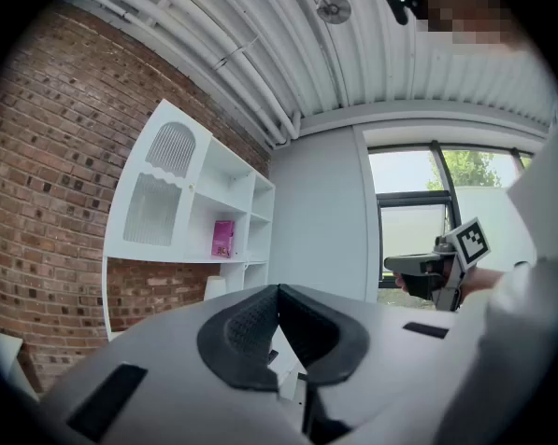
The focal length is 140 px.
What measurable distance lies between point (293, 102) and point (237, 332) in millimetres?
1887

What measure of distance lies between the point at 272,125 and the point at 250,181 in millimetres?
715

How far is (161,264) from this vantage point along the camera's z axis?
0.651 m

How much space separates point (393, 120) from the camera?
1.058 m

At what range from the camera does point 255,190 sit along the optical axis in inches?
49.81

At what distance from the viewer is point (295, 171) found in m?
1.522

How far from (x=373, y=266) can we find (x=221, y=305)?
49.62 inches

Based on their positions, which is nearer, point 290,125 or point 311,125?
point 290,125

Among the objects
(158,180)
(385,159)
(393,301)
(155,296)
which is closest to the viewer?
(158,180)

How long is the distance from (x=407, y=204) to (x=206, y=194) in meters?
1.768

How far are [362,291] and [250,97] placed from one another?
1.839 m

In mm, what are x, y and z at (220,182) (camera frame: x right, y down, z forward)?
(-434, -296, 971)

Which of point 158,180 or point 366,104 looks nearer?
point 158,180

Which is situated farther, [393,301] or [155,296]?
[393,301]

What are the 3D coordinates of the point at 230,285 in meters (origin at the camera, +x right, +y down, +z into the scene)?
(-0.324, 0.426, 0.870)

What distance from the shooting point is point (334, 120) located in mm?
1267

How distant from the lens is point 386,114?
101.0 cm

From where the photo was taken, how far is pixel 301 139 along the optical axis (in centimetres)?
158.3

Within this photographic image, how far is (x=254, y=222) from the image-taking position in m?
1.203

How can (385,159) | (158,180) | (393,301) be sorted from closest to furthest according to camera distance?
(158,180) → (393,301) → (385,159)

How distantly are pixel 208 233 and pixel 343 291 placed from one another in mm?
1146

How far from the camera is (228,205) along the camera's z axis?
77.1cm

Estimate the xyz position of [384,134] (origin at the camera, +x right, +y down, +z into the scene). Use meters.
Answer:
(1.177, -0.976, 1.194)
